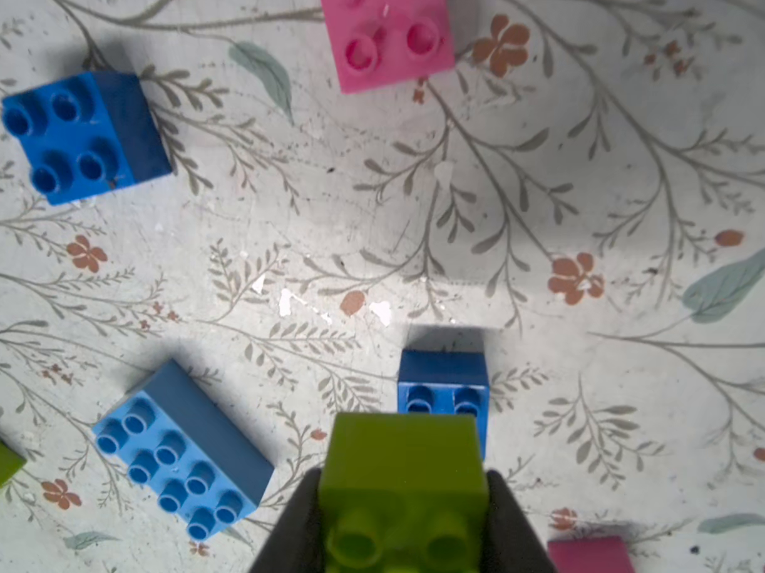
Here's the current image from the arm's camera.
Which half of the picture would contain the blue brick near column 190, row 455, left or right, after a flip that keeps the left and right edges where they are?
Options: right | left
left
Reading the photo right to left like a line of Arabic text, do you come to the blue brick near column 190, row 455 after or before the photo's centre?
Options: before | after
after
